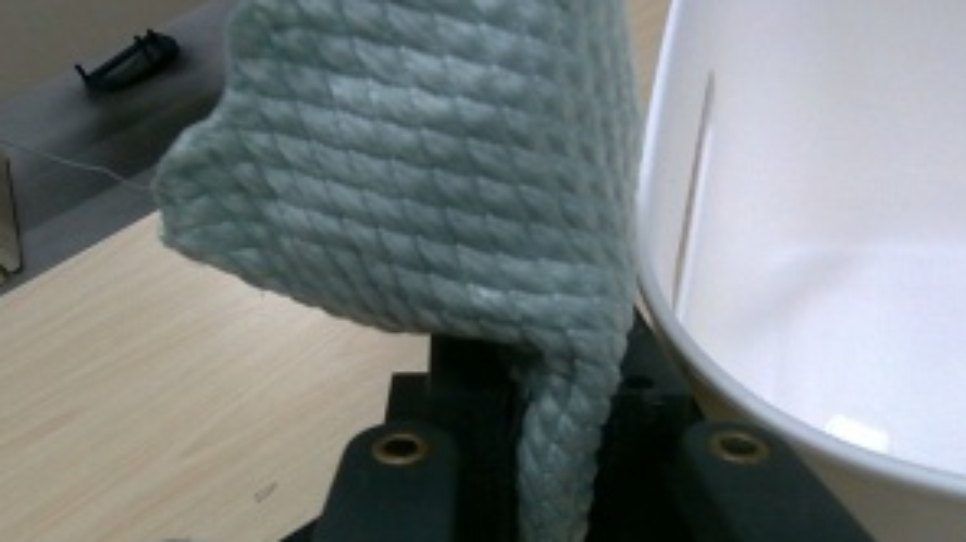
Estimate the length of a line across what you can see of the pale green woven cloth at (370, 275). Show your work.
Real span ≈ 4.6 cm
Edge pixels: (226, 270), (631, 285)
Span in pixels = √((631 - 226)² + (285 - 270)²) = 405 px
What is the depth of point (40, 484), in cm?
27.8
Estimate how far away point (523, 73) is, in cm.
6.9
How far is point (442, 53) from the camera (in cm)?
6.8
